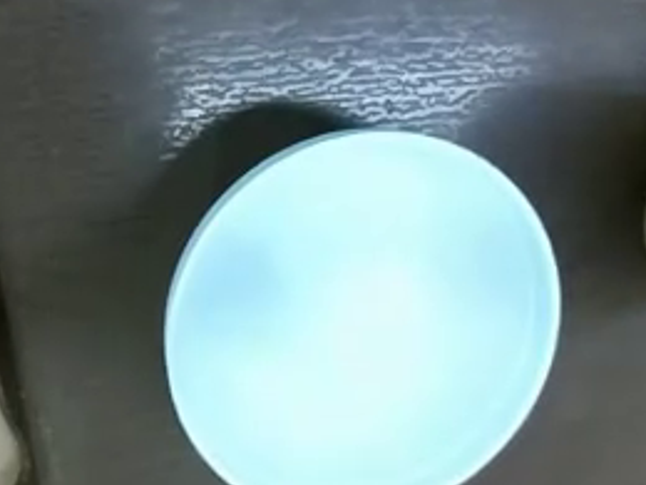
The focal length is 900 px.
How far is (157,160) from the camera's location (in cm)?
27.3

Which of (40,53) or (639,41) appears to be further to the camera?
(639,41)

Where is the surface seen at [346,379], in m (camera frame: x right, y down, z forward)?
(0.008, 0.043, 0.282)

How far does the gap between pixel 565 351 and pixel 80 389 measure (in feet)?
0.632

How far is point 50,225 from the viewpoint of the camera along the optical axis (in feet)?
0.868

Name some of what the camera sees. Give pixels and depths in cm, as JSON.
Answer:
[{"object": "bowl", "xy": [363, 327], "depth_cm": 28.2}, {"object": "tray", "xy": [43, 108], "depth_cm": 25.4}]

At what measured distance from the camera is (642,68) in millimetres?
338

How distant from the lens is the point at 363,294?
0.281 metres

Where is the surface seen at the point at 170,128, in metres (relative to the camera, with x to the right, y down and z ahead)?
(-0.046, -0.035, 0.271)

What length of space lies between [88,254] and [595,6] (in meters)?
0.204

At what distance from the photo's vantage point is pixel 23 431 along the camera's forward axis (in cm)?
27.9

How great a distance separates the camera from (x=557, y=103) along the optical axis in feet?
1.068

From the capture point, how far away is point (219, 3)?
26.7cm

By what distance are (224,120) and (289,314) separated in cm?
6.3

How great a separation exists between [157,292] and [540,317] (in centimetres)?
12.2

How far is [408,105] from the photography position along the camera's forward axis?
0.302m
